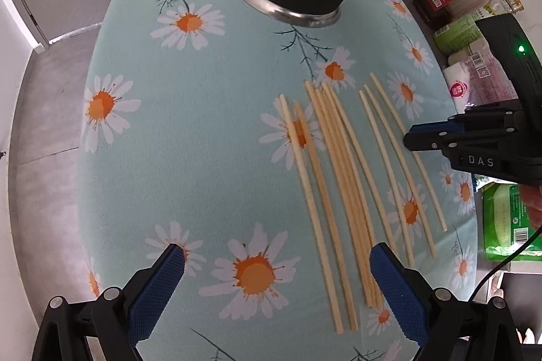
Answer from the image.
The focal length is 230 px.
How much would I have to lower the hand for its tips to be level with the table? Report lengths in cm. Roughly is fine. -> 2
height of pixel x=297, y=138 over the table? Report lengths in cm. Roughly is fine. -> 0
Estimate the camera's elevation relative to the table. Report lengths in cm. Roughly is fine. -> 15
